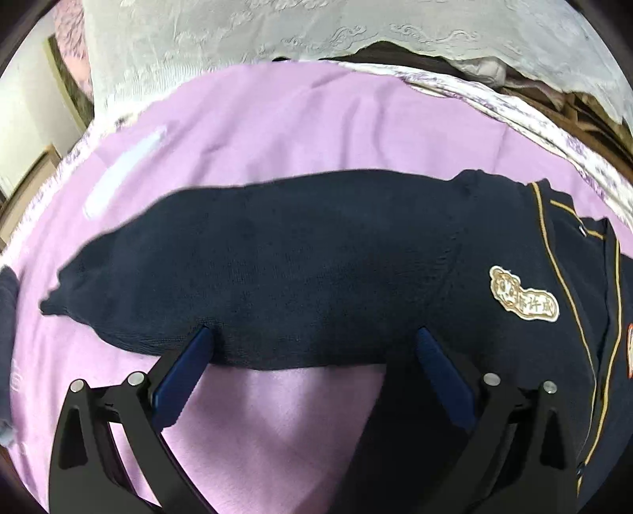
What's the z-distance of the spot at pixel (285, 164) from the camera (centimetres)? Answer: 18.3 cm
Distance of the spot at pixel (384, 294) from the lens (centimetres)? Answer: 11.3 cm
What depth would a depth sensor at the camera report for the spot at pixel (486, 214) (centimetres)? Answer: 12.9 cm
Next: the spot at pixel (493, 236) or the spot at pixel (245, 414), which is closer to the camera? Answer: the spot at pixel (245, 414)
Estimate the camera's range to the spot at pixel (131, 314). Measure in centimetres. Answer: 11.1 cm
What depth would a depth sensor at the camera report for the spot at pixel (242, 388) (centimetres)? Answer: 10.4 cm
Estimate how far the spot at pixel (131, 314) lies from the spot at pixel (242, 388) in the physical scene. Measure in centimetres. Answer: 7.9 cm
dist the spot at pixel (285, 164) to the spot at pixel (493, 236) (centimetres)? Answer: 16.1 cm
